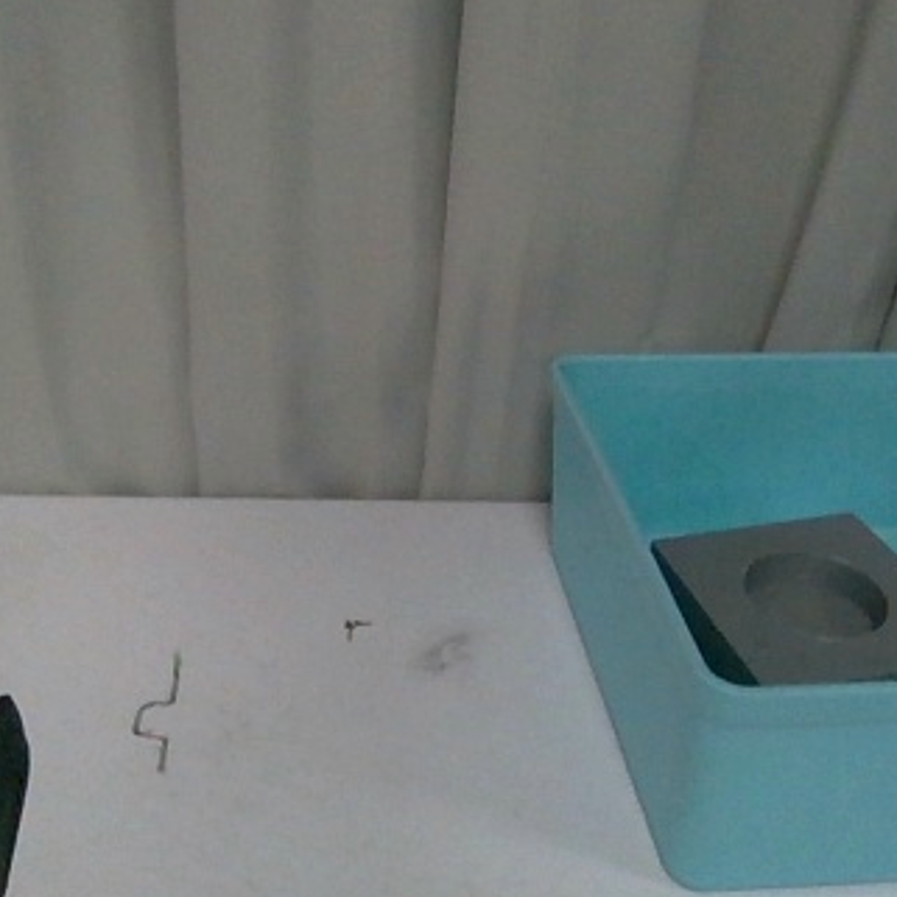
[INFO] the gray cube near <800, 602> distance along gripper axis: 26.5 cm
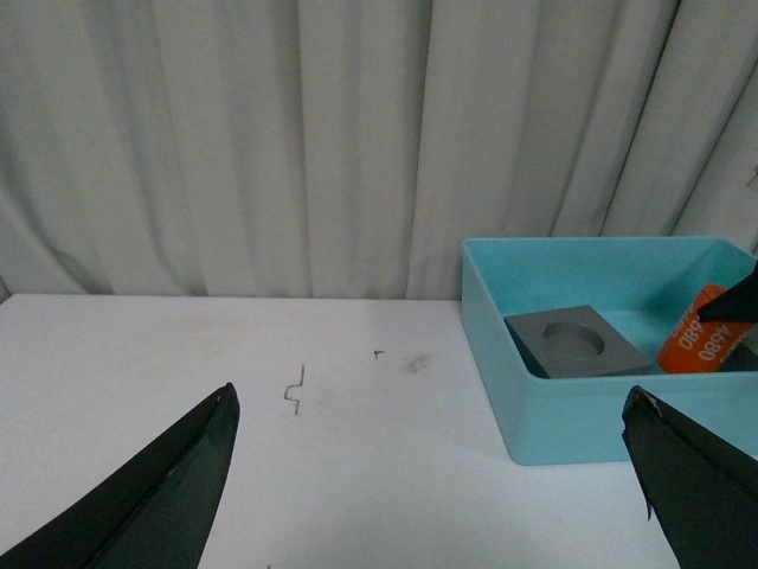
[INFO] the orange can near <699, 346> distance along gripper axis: 25.8 cm
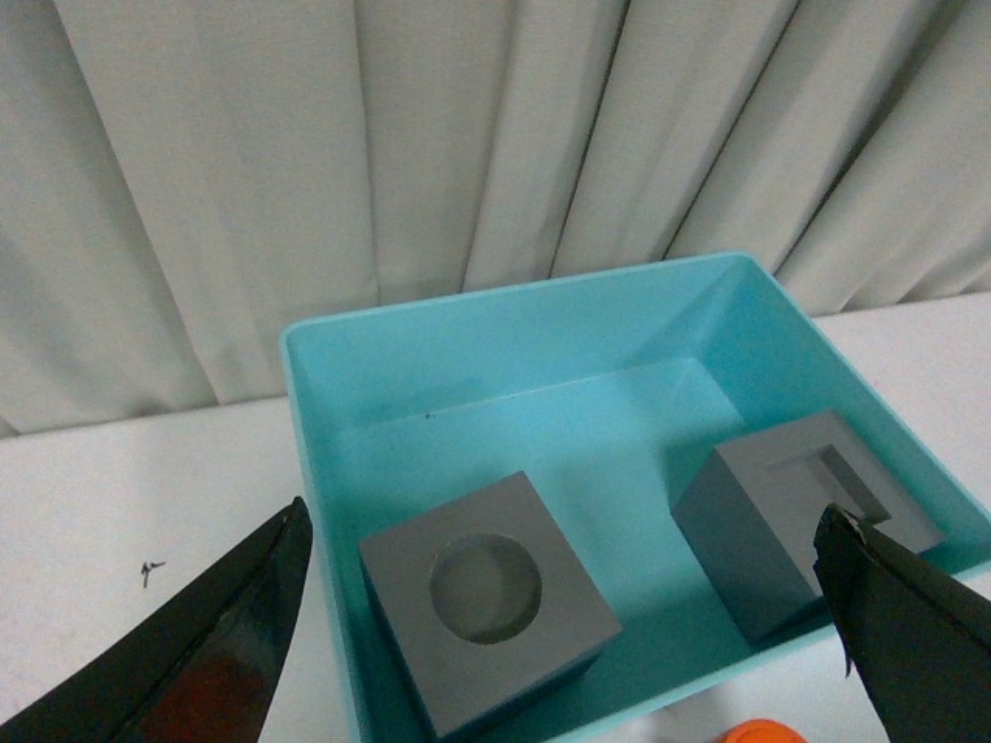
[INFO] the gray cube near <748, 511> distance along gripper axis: 17.0 cm
